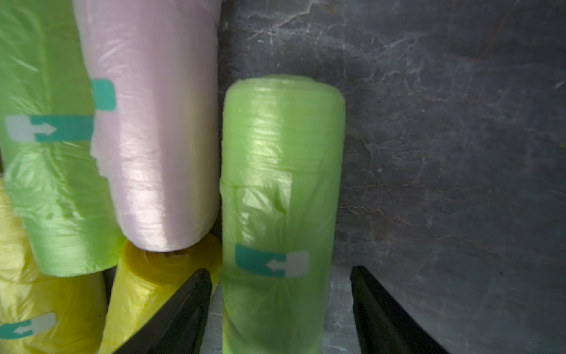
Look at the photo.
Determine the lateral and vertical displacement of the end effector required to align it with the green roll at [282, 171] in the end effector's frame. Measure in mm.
1 to the right / 57 up

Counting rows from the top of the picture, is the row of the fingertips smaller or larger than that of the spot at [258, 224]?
larger

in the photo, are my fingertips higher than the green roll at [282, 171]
no

